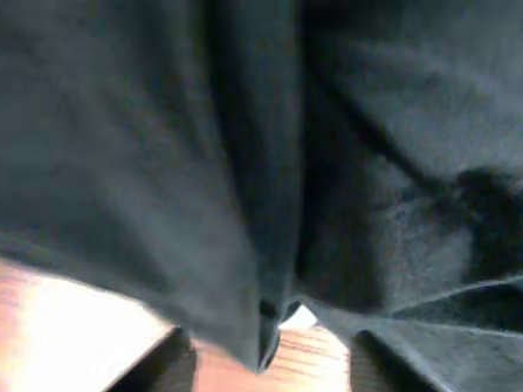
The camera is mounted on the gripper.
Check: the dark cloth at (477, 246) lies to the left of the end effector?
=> No.
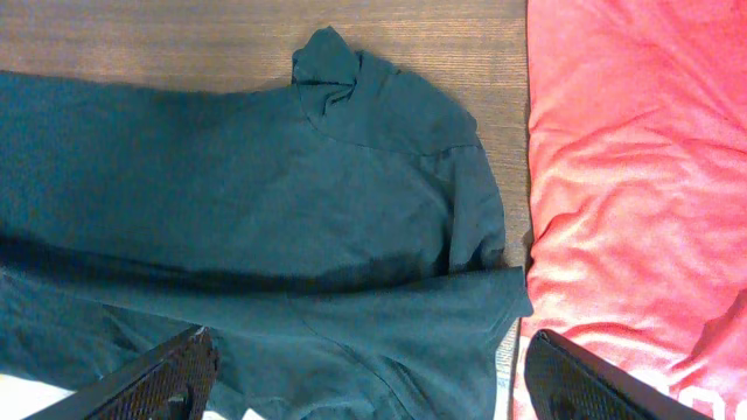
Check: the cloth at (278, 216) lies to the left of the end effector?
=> Yes.
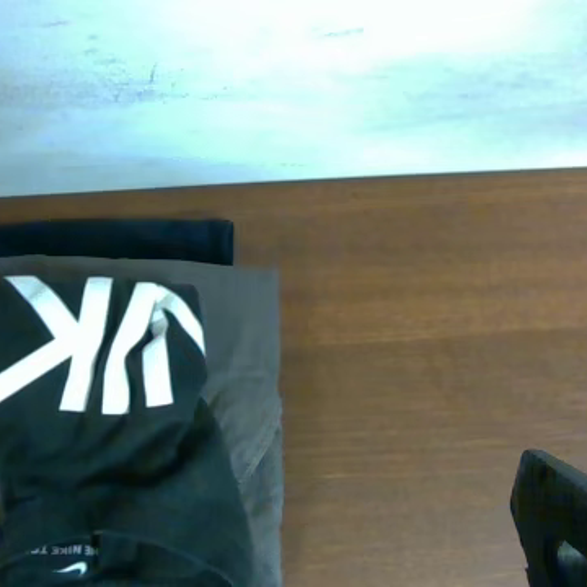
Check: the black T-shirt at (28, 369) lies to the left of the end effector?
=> Yes.
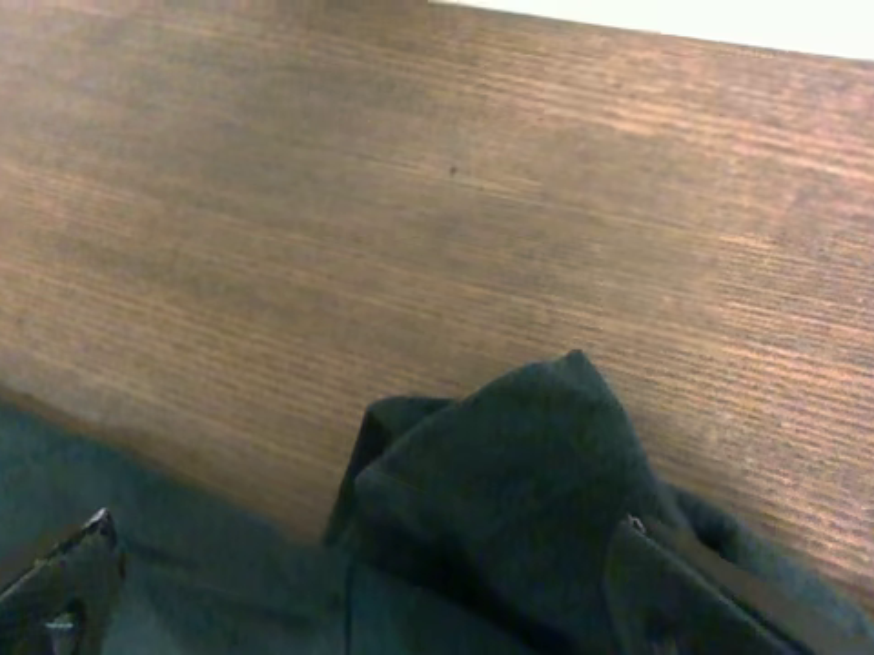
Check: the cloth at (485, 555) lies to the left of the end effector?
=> No.
